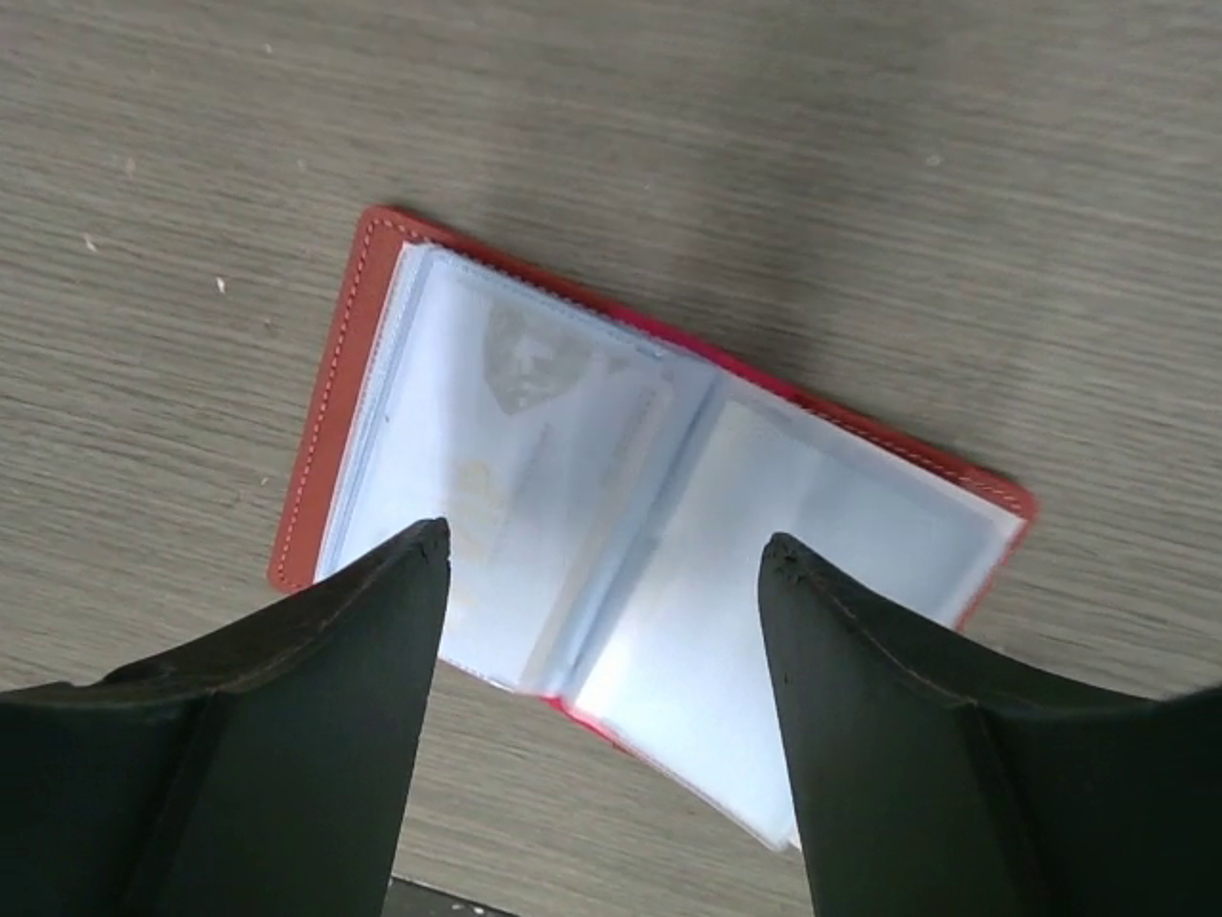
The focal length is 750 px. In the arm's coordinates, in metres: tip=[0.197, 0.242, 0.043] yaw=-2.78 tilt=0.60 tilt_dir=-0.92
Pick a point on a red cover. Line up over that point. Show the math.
Red cover: pixel (384, 228)
Spot straight below the gripper: (618, 511)
Gap right in the image ~ -0.054 m
Gap up in the image ~ 0.060 m
Image right, in the arm's axes = (cos(yaw), sin(yaw)) = (cos(-2.78), sin(-2.78)) = (-0.935, -0.354)
Image up, in the arm's axes = (-sin(yaw), cos(yaw)) = (0.354, -0.935)
Move = gap right * image right + gap up * image up = -0.054 * (-0.935, -0.354) + 0.060 * (0.354, -0.935) = (0.072, -0.037) m
New position = tip + move = (0.197, 0.242) + (0.072, -0.037) = (0.269, 0.205) m
Distance to move = sqrt(0.072**2 + (-0.037)**2) = 0.081 m
Already lined up (within 0.02 m)? 0.081 >= 0.02, so no
